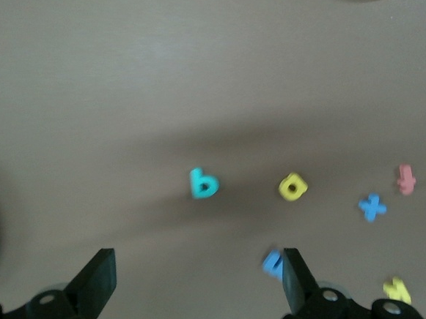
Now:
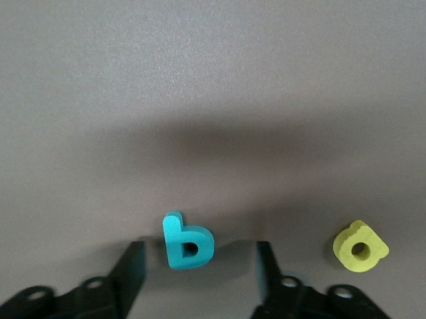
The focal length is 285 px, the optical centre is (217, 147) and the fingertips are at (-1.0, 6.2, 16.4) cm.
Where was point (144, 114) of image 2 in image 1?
[178, 125]
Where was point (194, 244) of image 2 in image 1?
[207, 184]
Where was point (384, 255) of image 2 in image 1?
[305, 190]
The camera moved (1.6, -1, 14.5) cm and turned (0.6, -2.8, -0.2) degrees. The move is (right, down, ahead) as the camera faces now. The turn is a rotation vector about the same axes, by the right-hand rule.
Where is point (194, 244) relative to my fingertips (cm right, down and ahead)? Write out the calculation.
Same point in image 1: (207, 184)
Lens distortion: small
With the camera's turn undone = (207, 184) rotated by (-0.6, 2.8, 0.2) degrees = (221, 187)
Shift in y = 187 - 244 = -57 px
Pixels from centre = 187 - 147 = 40 px
Depth = (focal length * move down - pixels from centre * move ahead) / shift = (285 * (-1) - 40 * 14.5) / (-57) = (-285 - 580) / (-57) = -865 / (-57) = 15.2 cm
Right of the camera = (x - centre x) * depth / focal length = (194 - 217) * 15.2 / 285 = -1.2 cm
Down from the camera = (y - centre y) * depth / focal length = (244 - 147) * 15.2 / 285 = 5.2 cm
From the fingertips = (right, down, depth) - fingertips = (-1.2, 5.2, 15.2) - (-1.0, 6.2, 16.4) = (-0.2, -1.0, -1.2) cm
Is that point where the fingertips would close? maybe
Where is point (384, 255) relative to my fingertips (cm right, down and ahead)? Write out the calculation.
Same point in image 1: (305, 190)
Lens distortion: small
With the camera's turn undone = (305, 190) rotated by (-0.6, 2.8, 0.2) degrees = (321, 194)
Shift in x = 321 - 384 = -63 px
Pixels from centre = 321 - 217 = 104 px
Depth = (focal length * move right - pixels from centre * move ahead) / shift = (285 * 1.6 - 104 * 14.5) / (-63) = (456 - 1508) / (-63) = -1052 / (-63) = 16.7 cm
Right of the camera = (x - centre x) * depth / focal length = (384 - 217) * 16.7 / 285 = 9.8 cm
Down from the camera = (y - centre y) * depth / focal length = (255 - 147) * 16.7 / 285 = 6.3 cm
From the fingertips = (right, down, depth) - fingertips = (9.8, 6.3, 16.7) - (-1.0, 6.2, 16.4) = (10.8, 0.1, 0.3) cm
Is that point where the fingertips would close? no
